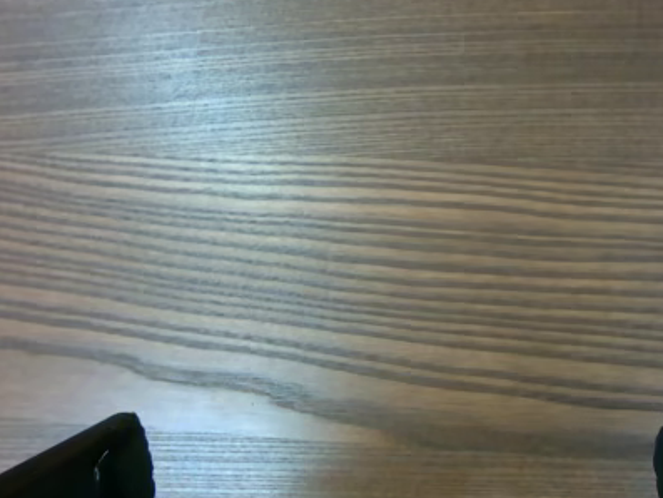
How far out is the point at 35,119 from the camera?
321 mm

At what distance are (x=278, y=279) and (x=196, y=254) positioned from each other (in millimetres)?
47

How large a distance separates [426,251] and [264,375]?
110 millimetres

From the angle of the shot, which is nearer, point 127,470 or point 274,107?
point 127,470

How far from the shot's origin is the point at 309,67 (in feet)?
0.921

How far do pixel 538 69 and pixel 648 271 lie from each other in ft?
0.371

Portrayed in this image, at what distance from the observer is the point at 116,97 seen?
0.308 metres

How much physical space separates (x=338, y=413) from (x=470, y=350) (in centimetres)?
7.9

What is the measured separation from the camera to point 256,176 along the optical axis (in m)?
0.292

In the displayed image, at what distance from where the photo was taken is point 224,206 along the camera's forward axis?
0.298m

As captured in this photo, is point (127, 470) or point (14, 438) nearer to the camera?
point (127, 470)

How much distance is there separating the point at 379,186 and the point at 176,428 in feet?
0.578

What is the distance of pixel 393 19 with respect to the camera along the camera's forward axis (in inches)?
10.55

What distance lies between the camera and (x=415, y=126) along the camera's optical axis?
270mm

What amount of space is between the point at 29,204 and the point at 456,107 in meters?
0.240

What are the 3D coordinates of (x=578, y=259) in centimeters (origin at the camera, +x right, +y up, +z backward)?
(12.2, -0.5, -25.4)

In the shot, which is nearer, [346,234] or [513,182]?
[513,182]

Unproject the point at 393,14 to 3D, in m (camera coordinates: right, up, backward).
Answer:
(0.031, 0.117, -0.268)

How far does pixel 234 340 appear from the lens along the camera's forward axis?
303mm

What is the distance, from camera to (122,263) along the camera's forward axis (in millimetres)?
315

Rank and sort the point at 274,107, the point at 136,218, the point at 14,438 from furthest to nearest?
the point at 14,438, the point at 136,218, the point at 274,107

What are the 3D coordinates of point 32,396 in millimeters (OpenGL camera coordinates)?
(-168, -84, -336)

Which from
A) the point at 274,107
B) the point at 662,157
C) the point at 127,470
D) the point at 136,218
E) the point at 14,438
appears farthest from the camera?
the point at 14,438
